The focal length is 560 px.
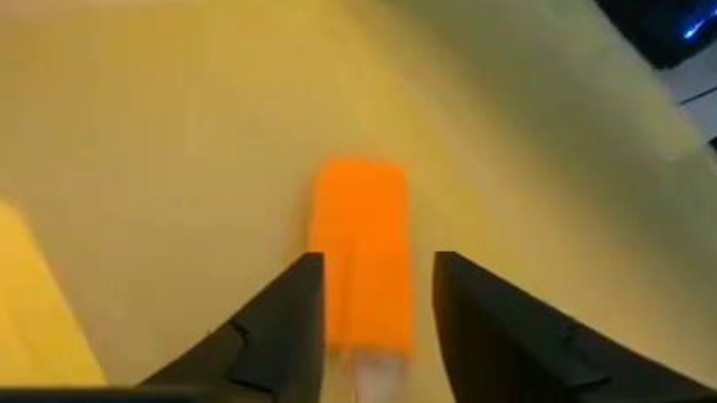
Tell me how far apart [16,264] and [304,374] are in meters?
0.08

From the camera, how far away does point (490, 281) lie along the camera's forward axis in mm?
90

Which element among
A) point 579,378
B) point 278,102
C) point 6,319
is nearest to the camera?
point 579,378

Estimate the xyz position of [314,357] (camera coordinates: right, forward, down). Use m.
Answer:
(-0.007, 0.083, 0.023)

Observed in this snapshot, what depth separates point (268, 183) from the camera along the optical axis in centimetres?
16.1

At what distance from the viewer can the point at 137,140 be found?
0.492 feet

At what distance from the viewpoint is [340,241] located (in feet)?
0.48

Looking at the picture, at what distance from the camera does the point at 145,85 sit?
6.32 inches

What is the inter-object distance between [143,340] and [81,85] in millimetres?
76

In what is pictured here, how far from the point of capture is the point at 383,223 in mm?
153

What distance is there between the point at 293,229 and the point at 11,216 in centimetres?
7.1

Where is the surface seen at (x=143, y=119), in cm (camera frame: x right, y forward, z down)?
(-6.2, 15.4, -2.4)

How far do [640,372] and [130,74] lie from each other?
151 millimetres

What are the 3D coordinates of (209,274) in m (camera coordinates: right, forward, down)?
(-0.039, 0.143, 0.019)

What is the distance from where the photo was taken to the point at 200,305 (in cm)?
13.9

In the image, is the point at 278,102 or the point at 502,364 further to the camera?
the point at 278,102

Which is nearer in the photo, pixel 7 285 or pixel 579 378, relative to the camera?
pixel 579 378

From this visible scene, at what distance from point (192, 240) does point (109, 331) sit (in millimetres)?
30

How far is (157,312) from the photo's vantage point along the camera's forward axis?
0.13 metres

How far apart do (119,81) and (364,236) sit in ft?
0.28

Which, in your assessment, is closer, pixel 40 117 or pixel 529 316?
pixel 529 316

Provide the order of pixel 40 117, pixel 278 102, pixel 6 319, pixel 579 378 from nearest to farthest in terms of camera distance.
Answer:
pixel 579 378, pixel 6 319, pixel 40 117, pixel 278 102

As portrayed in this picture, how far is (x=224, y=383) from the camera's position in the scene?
5.8cm
